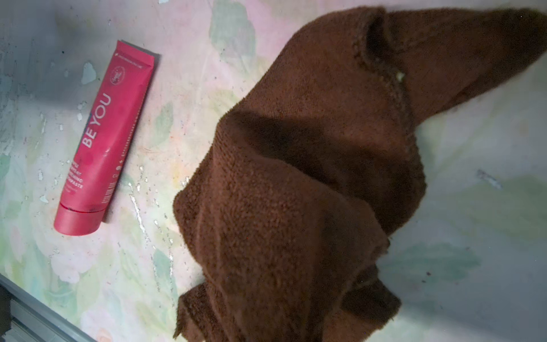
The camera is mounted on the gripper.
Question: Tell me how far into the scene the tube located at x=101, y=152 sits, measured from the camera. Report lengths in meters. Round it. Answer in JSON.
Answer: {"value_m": 0.15}

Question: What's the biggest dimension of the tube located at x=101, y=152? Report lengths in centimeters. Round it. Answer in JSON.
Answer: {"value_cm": 15}

